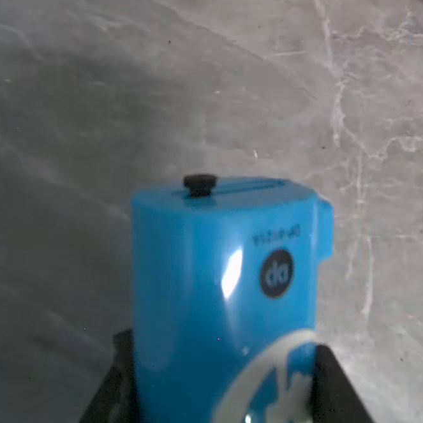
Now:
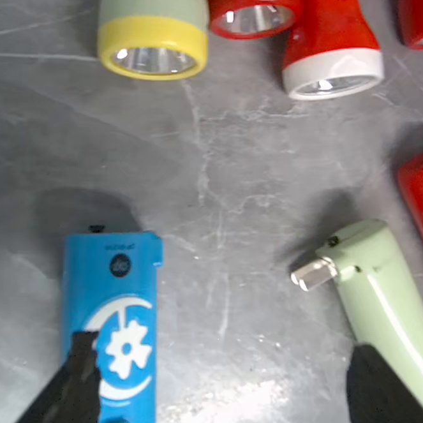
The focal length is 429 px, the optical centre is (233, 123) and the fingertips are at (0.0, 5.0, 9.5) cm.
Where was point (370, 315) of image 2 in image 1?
out of view
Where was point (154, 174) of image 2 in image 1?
[279, 105]
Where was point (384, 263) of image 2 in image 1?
out of view
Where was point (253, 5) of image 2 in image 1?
out of view
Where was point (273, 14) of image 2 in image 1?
out of view
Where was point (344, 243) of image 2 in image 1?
out of view
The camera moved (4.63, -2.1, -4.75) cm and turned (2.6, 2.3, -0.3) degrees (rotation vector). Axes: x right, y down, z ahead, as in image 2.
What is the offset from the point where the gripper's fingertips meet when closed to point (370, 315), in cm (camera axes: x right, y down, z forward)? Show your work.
Match in image 1: out of view, so can't triangulate
Depth by eye ≈ 20.1 cm
Right of the camera ≈ 6.5 cm
Down from the camera ≈ 8.4 cm
From the fingertips = (right, down, depth) - fingertips = (6.5, 8.4, 20.1) - (0.0, 5.0, 9.5) = (6.5, 3.4, 10.6) cm
Between the fingers? no
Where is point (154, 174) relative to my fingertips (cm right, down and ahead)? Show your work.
Match in image 1: (279, 105)
Lens distortion: small
Without the rotation = (279, 105) rotated by (-2.6, -2.3, 0.3) degrees = (262, 125)
Shift in x = 262 - 154 = 108 px
Pixels from centre = 262 - 233 = 29 px
Depth = (focal length · move right - pixels from centre · move ahead) / shift = (429 · 4.63 - 29 · (-4.75)) / 108 = (1986.27 - (-137.75)) / 108 = 2124.02 / 108 = 19.7 cm
Right of the camera = (x - centre x) · depth / focal length = (154 - 233) · 19.7 / 429 = -3.6 cm
Down from the camera = (y - centre y) · depth / focal length = (174 - 123) · 19.7 / 429 = 2.3 cm
From the fingertips = (right, down, depth) - fingertips = (-3.6, 2.3, 19.7) - (0.0, 5.0, 9.5) = (-3.6, -2.7, 10.2) cm
Between the fingers? no
